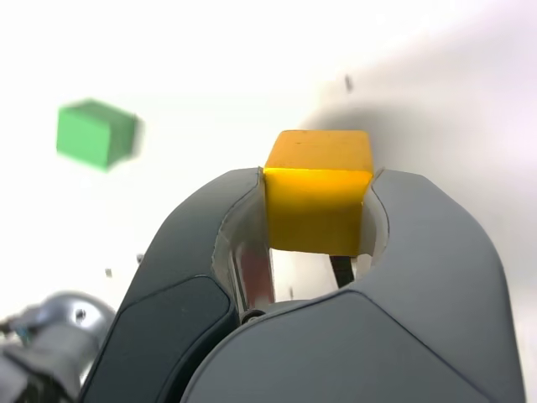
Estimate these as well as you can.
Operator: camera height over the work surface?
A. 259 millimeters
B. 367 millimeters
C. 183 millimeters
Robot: A.
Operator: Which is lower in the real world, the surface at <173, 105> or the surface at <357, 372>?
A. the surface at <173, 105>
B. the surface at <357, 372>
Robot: A.
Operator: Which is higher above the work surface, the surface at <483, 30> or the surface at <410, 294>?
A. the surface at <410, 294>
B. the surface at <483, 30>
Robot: A.
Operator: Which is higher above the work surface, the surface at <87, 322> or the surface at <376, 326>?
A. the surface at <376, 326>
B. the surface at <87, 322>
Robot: A.
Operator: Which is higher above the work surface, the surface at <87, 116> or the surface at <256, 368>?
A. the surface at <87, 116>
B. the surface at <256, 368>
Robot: B.
